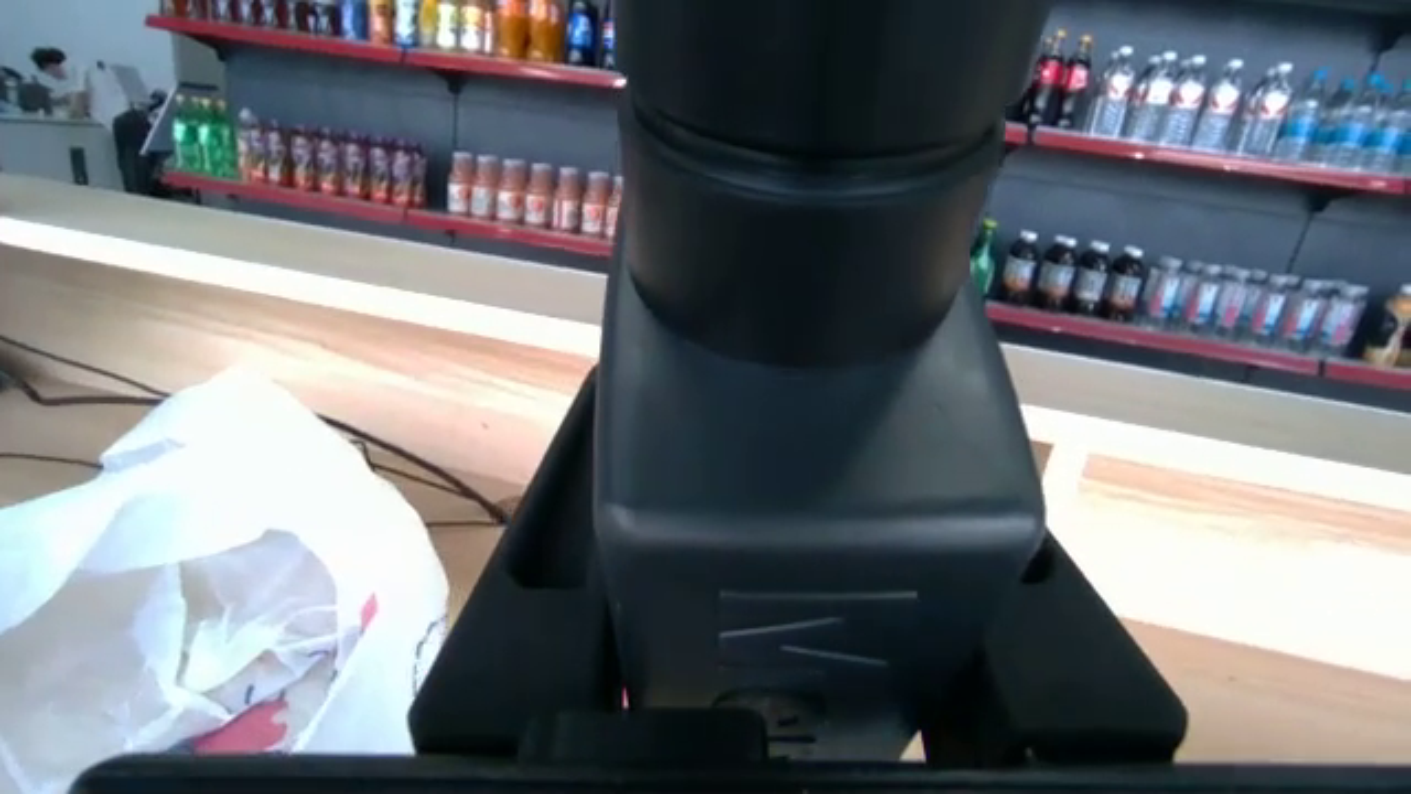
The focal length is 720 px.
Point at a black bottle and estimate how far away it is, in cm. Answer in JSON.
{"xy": [580, 56], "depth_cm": 166.2}
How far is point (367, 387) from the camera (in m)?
0.540
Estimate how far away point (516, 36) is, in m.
1.643
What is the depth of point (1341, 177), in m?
1.483
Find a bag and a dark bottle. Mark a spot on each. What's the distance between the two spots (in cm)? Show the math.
Bag: at (223, 581), depth ≈ 35.8 cm
Dark bottle: at (1090, 283), depth ≈ 159.7 cm
Offset in the image plane ≈ 114.3 cm
Depth offset = 159.7 − 35.8 = 123.9 cm
Total distance = √(offset in the image plane² + depth offset²) = √(114.3² + 123.9²) = 168.6 cm
